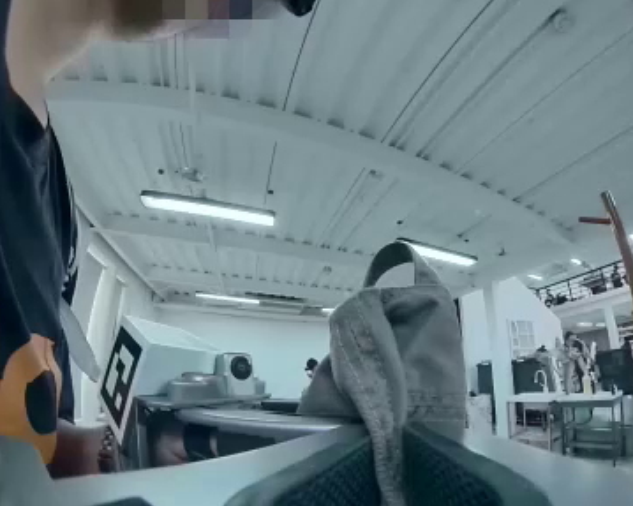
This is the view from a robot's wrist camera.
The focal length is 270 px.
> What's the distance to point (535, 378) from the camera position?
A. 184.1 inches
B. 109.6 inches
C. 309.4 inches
B
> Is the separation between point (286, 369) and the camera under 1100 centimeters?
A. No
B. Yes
B
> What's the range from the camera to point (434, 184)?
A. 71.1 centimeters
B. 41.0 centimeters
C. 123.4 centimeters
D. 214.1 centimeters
D
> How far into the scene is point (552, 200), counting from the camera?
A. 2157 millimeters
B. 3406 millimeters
A
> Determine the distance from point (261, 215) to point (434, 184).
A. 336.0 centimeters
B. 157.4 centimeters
B
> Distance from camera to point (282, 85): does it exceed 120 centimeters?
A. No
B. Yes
B
